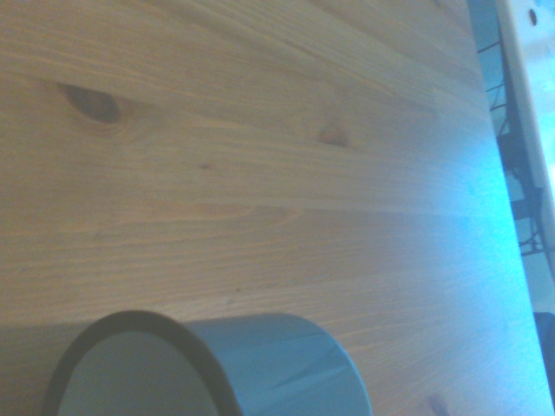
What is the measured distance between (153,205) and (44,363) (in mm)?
81

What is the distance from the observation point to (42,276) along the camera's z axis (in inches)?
7.57

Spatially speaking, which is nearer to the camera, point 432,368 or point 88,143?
point 88,143

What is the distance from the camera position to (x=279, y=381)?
0.152 meters

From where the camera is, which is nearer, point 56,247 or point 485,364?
point 56,247

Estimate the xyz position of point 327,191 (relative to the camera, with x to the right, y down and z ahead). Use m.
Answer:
(0.035, -0.016, 0.349)

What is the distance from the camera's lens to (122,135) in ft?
0.766

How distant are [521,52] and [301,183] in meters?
0.655

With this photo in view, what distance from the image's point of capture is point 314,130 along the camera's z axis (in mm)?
353

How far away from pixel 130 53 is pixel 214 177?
7.1 centimetres

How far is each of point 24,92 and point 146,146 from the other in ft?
0.184

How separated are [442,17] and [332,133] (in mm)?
335

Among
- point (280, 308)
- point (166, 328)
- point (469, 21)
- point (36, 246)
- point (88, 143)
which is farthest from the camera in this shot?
point (469, 21)

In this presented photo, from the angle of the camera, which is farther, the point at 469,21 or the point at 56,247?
the point at 469,21

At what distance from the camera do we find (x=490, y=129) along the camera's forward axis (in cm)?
65.6

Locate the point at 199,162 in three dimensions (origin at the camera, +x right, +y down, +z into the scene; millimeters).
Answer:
(-39, -26, 266)

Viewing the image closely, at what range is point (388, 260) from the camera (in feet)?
1.283

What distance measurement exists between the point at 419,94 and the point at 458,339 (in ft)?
0.755

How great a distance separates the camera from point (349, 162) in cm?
37.9

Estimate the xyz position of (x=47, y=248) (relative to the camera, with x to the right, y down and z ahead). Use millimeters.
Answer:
(-84, 13, 196)

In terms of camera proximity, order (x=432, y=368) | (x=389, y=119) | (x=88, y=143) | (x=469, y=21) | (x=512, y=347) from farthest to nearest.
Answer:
(x=469, y=21) > (x=512, y=347) > (x=389, y=119) > (x=432, y=368) > (x=88, y=143)

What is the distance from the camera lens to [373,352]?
347 millimetres

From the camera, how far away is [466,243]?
515 millimetres
